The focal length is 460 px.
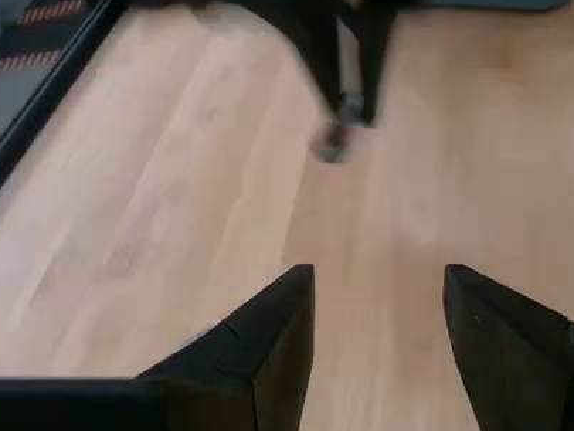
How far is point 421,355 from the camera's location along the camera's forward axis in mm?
216

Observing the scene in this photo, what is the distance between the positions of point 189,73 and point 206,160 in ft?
0.423

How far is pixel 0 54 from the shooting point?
3223 mm

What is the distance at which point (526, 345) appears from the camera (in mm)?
65

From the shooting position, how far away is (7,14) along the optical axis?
356.0 cm

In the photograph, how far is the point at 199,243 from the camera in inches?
12.42

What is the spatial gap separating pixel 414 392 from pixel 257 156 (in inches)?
7.86

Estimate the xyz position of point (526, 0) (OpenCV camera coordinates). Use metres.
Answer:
(0.174, -0.157, 0.310)

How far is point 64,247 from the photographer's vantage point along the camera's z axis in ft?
1.205

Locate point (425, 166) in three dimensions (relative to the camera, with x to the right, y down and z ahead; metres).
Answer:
(0.086, -0.030, 0.276)

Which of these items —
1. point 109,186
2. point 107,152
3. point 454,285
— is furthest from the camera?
point 107,152

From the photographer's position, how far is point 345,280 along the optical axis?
0.839 ft

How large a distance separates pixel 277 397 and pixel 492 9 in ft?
1.185

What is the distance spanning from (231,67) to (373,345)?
29.6 centimetres

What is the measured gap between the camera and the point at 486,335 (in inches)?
3.13

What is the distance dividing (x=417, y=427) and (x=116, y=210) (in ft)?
0.888

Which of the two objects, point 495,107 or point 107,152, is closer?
point 495,107

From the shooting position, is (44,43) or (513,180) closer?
(513,180)

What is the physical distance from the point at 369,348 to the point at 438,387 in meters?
0.039

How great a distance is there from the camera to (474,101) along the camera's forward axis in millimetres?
290

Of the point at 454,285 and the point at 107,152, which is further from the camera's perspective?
the point at 107,152

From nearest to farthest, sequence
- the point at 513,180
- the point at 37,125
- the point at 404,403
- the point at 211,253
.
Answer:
the point at 404,403, the point at 513,180, the point at 211,253, the point at 37,125

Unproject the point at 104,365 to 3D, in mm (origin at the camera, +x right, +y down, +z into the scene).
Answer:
(-107, 89, 289)
